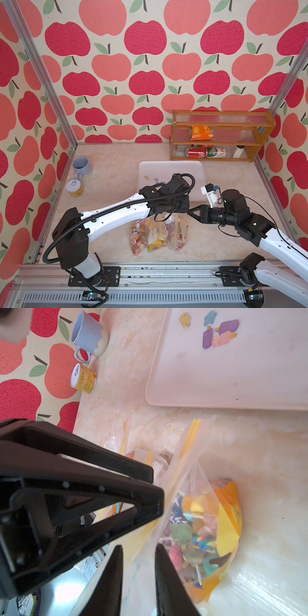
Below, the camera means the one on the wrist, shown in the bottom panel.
the candies at (196, 534) horizontal offset from tool tip	Right by 0.06 metres
fingertip approach offset of the candies at (196, 534)	0.07 metres
